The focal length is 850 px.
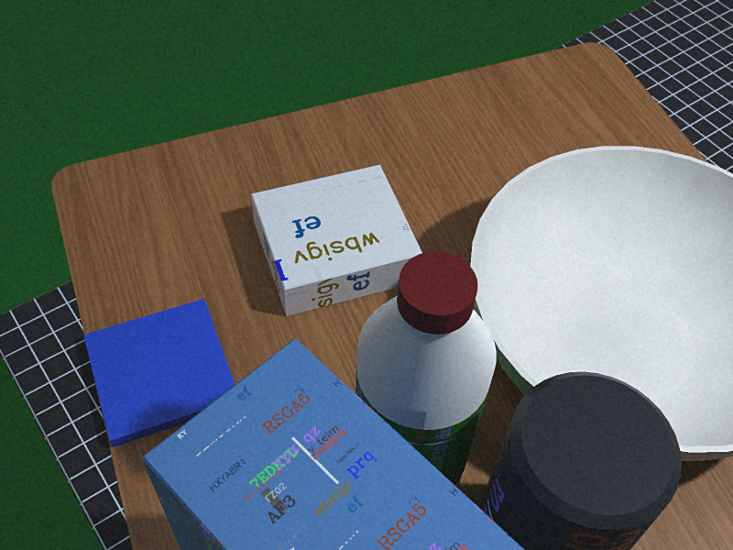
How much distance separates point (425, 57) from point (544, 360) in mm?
1629

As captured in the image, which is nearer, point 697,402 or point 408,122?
point 697,402

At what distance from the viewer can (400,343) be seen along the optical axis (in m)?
0.333

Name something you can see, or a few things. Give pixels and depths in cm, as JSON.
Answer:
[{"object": "box", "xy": [333, 238], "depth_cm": 50.0}, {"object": "bowl", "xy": [618, 281], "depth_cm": 51.7}]

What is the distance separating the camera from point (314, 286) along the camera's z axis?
48.5 centimetres

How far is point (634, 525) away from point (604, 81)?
0.411m

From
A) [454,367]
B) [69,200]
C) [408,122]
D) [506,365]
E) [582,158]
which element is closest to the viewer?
[454,367]

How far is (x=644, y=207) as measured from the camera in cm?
52.0

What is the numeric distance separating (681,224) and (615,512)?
26.1 centimetres

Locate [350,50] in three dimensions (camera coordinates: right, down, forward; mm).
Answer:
(-38, -532, 2013)

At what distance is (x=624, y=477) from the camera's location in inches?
12.42

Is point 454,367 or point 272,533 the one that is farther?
point 454,367

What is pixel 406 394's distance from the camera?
0.340 m

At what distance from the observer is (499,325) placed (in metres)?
0.472

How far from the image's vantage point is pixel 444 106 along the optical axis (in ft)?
2.009

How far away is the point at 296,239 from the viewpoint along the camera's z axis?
0.499m

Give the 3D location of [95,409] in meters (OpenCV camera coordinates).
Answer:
(-0.147, 0.073, 0.460)

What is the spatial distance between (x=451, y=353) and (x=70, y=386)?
0.793 feet
